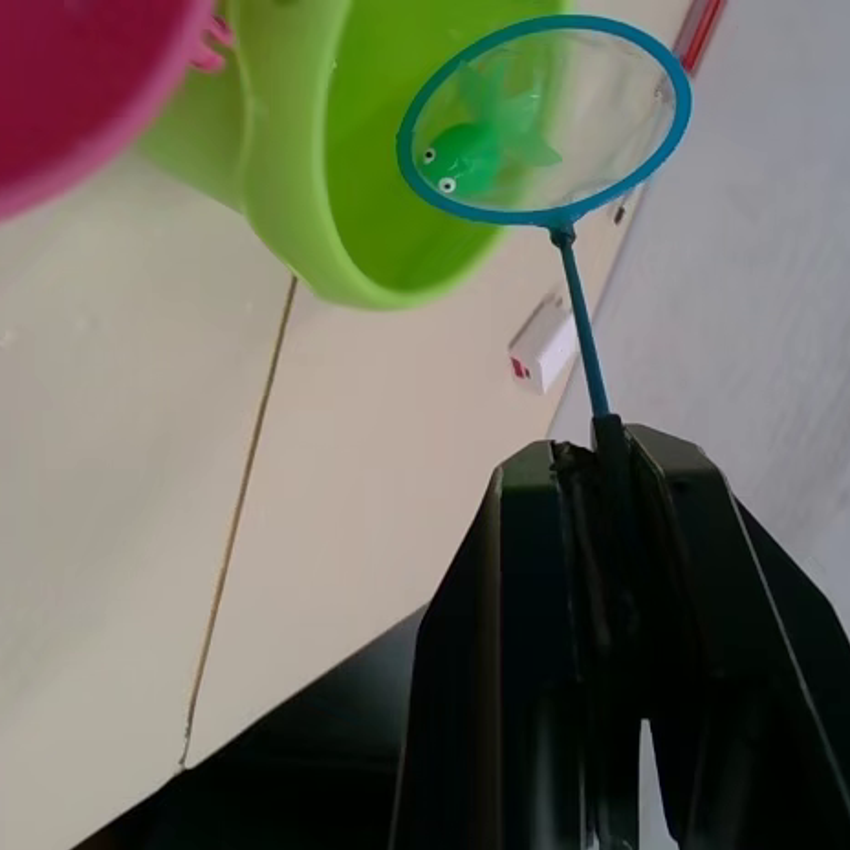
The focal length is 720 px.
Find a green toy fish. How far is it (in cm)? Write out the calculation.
Location: (466, 156)
Opposite edges: (456, 75), (497, 174)
Apparent size = sqrt((497 - 456)^2 + (174 - 75)^2) = 107 px
Actual size ≈ 2.6 cm
Depth = focal length * actual size / apparent size = 720 * 2.6 / 107 = 17.5 cm
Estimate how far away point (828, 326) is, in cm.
57.8
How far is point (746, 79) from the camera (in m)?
0.556
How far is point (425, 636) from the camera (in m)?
0.064
